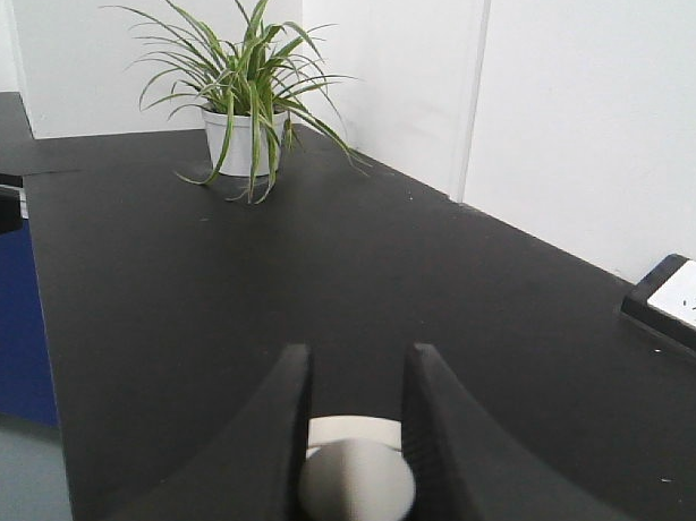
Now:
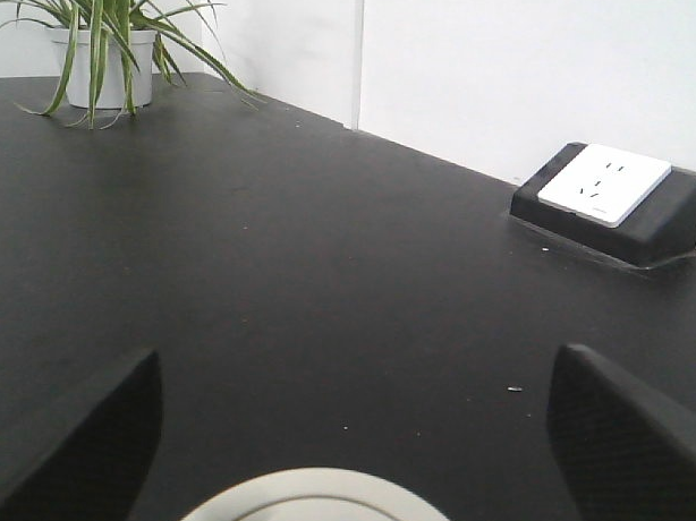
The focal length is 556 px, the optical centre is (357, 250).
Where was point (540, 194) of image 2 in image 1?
[649, 300]
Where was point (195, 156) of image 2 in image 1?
[346, 238]
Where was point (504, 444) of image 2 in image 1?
[667, 520]
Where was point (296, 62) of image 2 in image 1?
[402, 135]
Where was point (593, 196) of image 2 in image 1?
[695, 309]
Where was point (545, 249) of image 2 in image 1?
[657, 351]
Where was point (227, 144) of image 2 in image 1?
[364, 222]
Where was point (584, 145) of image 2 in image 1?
[684, 259]
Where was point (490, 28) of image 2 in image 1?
[600, 149]
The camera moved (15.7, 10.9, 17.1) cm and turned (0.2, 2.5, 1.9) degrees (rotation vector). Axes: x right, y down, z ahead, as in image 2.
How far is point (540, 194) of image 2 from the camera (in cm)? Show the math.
Match in image 1: (649, 300)
Lens distortion: small
Without the rotation = (649, 300) rotated by (-0.2, -2.5, -1.9) degrees = (620, 292)
Shift in y = 292 - 194 = 98 px
Pixels from centre = 292 - 250 = 42 px
Depth = (focal length × move down - pixels from centre × move ahead) / shift = (556 × 10.9 - 42 × 17.1) / 98 = (6060.4 - 718.2) / 98 = 5342.2 / 98 = 54.5 cm
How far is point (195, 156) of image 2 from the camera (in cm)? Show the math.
Match in image 1: (346, 238)
Lens distortion: small
Without the rotation = (346, 238) rotated by (-0.2, -2.5, -1.9) degrees = (321, 241)
Shift in x = 321 - 195 = 126 px
Pixels from centre = 321 - 357 = -36 px
Depth = (focal length × move right - pixels from centre × move ahead) / shift = (556 × 15.7 - (-36) × 17.1) / 126 = (8729.2 - (-615.6)) / 126 = 9344.8 / 126 = 74.2 cm
